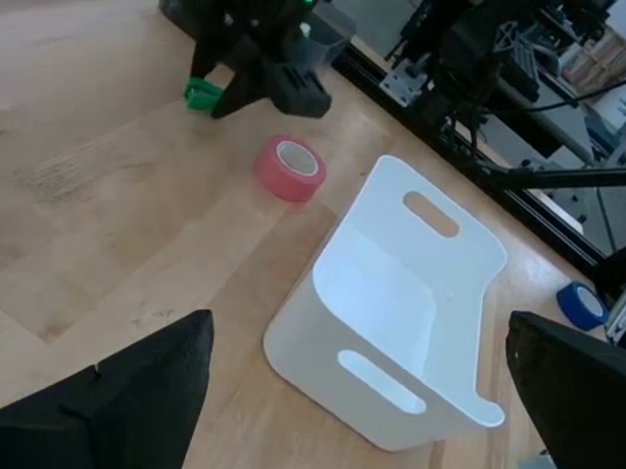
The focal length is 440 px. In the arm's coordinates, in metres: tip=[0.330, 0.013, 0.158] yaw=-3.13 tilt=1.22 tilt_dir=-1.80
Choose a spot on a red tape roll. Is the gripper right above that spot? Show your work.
Red tape roll: pixel (290, 166)
Going straight down, the gripper lands: below the image
Error right in the image ≈ 0.038 m
Error up in the image ≈ 0.255 m
Image right, in the arm's axes = (cos(yaw), sin(yaw)) = (cos(-3.13), sin(-3.13)) = (-1.000, -0.012)
Image up, in the arm's axes = (-sin(yaw), cos(yaw)) = (0.012, -1.000)
Move = error right * image right + error up * image up = 0.038 * (-1.000, -0.012) + 0.255 * (0.012, -1.000) = (-0.035, -0.255) m
Goal = tip + move = (0.330, 0.013) + (-0.035, -0.255) = (0.295, -0.242) m
Distance to move = sqrt((-0.035)^2 + (-0.255)^2) = 0.257 m
Lined up (within 0.02 m)? 0.257 >= 0.02, so no
